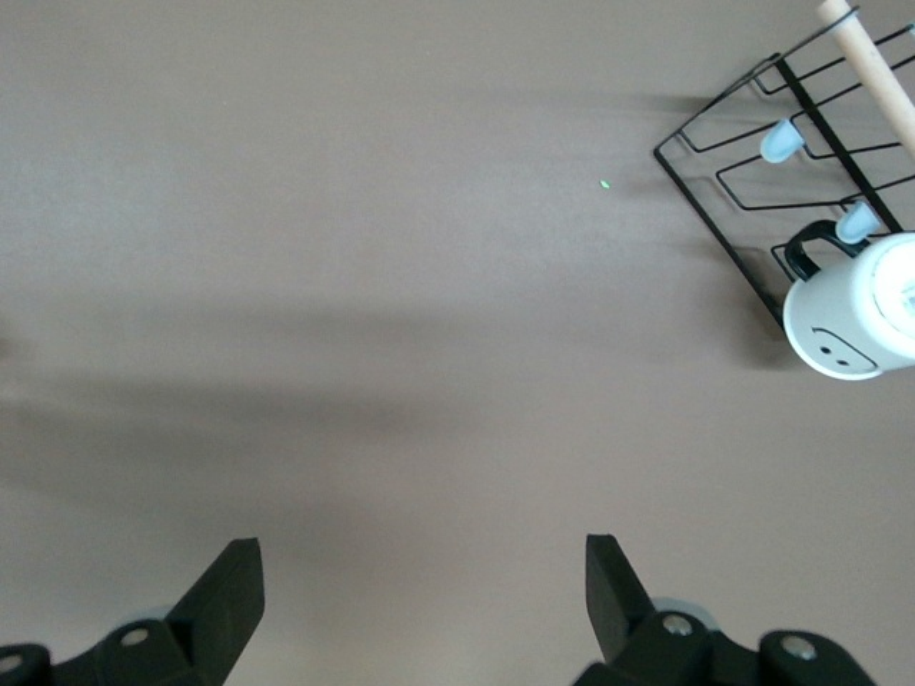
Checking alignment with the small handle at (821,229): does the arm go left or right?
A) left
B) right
B
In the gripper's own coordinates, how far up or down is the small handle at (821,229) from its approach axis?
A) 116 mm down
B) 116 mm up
B
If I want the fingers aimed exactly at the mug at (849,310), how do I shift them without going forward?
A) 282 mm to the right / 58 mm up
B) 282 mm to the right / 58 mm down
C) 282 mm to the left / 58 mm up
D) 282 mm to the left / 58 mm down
A
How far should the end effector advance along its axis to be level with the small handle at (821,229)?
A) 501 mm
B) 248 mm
B
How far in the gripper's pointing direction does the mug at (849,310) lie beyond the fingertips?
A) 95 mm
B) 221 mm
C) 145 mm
B
